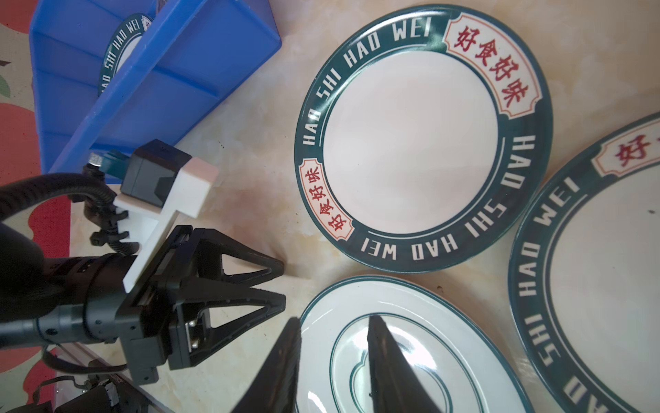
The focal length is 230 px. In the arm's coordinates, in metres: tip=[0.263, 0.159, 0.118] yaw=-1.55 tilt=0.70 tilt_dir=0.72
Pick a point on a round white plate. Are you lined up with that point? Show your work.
Round white plate: pixel (464, 372)
Spot straight below the gripper: (388, 274)
Gap right in the image ≈ 0.049 m
Gap up in the image ≈ -0.060 m
Image right, in the arm's axes = (cos(yaw), sin(yaw)) = (cos(-1.55), sin(-1.55)) = (0.021, -1.000)
Image up, in the arm's axes = (-sin(yaw), cos(yaw)) = (1.000, 0.021)
Move = gap right × image right + gap up × image up = 0.049 × (0.021, -1.000) + (-0.060) × (1.000, 0.021) = (-0.059, -0.050) m
Target = tip + move = (0.263, 0.159) + (-0.059, -0.050) = (0.204, 0.109) m
Distance to move = √((-0.059)² + (-0.050)²) = 0.077 m
Lined up (within 0.02 m)? 0.077 ≥ 0.02, so no
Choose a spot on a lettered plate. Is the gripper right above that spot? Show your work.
Lettered plate: pixel (425, 131)
Spot straight below the gripper: (388, 274)
Gap right in the image ≈ 0.027 m
Gap up in the image ≈ 0.100 m
Image right, in the arm's axes = (cos(yaw), sin(yaw)) = (cos(-1.55), sin(-1.55)) = (0.021, -1.000)
Image up, in the arm's axes = (-sin(yaw), cos(yaw)) = (1.000, 0.021)
Move = gap right × image right + gap up × image up = 0.027 × (0.021, -1.000) + 0.100 × (1.000, 0.021) = (0.101, -0.025) m
Target = tip + move = (0.263, 0.159) + (0.101, -0.025) = (0.364, 0.134) m
Distance to move = √(0.101² + (-0.025)²) = 0.104 m
Lined up (within 0.02 m)? 0.104 ≥ 0.02, so no
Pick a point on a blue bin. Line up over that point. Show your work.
Blue bin: pixel (207, 42)
Spot straight below the gripper: (388, 274)
Gap right in the image ≈ -0.147 m
Gap up in the image ≈ 0.185 m
Image right, in the arm's axes = (cos(yaw), sin(yaw)) = (cos(-1.55), sin(-1.55)) = (0.021, -1.000)
Image up, in the arm's axes = (-sin(yaw), cos(yaw)) = (1.000, 0.021)
Move = gap right × image right + gap up × image up = -0.147 × (0.021, -1.000) + 0.185 × (1.000, 0.021) = (0.182, 0.151) m
Target = tip + move = (0.263, 0.159) + (0.182, 0.151) = (0.445, 0.310) m
Distance to move = √(0.182² + 0.151²) = 0.236 m
Already lined up (within 0.02 m)? 0.236 ≥ 0.02, so no
